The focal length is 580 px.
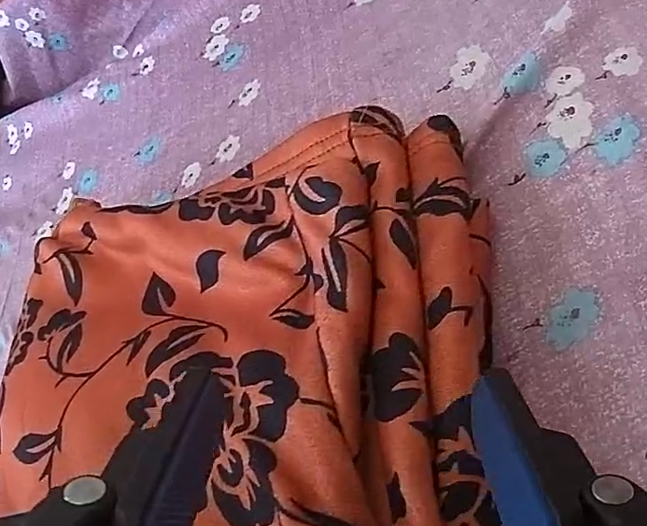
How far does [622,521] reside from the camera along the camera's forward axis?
0.07 m

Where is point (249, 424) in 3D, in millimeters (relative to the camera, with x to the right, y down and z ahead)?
(-22, 49, 167)

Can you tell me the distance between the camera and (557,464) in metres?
0.09

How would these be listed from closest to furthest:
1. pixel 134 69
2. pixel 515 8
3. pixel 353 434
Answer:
pixel 353 434 < pixel 515 8 < pixel 134 69

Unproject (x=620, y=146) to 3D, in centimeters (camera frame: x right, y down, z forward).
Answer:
(11.5, -4.4, 19.7)

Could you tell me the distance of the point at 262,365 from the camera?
180 millimetres

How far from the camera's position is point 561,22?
0.24m

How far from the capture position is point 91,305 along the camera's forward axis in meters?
0.27

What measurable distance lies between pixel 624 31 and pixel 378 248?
155 millimetres

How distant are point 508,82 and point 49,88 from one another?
54.9 cm

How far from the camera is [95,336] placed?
23.9cm

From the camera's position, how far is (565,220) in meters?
0.20

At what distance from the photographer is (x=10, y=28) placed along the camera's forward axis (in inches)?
21.15

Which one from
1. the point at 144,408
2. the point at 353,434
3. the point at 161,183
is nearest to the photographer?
the point at 353,434

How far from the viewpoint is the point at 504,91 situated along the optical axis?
0.23m

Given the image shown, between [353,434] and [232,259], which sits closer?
[353,434]

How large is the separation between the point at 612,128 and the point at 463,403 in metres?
0.13

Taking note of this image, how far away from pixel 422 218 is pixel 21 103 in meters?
0.60

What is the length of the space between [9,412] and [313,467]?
6.46 inches

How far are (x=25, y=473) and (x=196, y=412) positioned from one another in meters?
0.15

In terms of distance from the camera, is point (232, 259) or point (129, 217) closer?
point (232, 259)

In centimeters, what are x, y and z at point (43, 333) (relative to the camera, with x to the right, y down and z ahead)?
(-13.9, 3.6, 26.0)
